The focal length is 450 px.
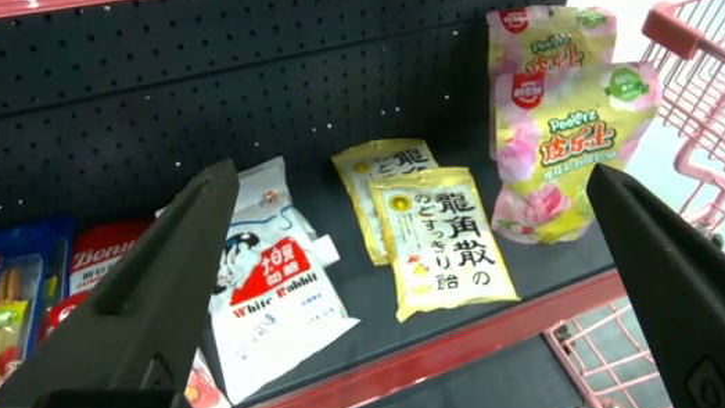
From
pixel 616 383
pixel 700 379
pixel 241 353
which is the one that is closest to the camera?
pixel 700 379

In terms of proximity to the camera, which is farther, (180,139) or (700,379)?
(180,139)

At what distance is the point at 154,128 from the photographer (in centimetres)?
51.0

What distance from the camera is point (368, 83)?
564mm

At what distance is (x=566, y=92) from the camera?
0.440 metres

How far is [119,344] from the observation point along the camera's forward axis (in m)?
0.076

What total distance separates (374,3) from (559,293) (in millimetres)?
380

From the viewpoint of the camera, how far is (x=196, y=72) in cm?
48.4

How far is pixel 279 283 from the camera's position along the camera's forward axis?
1.499 feet

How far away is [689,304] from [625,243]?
0.082 ft

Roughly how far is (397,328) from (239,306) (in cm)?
15.8

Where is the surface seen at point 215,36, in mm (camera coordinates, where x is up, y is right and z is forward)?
(171, -150, 466)

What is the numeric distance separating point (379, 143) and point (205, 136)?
223 millimetres

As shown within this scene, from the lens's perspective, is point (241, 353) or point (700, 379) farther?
point (241, 353)

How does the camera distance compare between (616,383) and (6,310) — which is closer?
(6,310)

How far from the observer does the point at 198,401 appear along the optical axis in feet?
1.356

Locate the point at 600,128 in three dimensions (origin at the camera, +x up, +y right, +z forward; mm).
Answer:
(77, 241, 449)

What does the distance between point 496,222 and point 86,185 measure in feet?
1.556

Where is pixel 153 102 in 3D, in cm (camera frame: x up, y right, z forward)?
(10.9, -22.3, 49.0)

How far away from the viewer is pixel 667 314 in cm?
9.0

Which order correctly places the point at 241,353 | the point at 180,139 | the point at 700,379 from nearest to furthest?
the point at 700,379 → the point at 241,353 → the point at 180,139

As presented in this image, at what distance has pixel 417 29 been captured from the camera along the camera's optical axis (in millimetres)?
537

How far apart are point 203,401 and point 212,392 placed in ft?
0.035
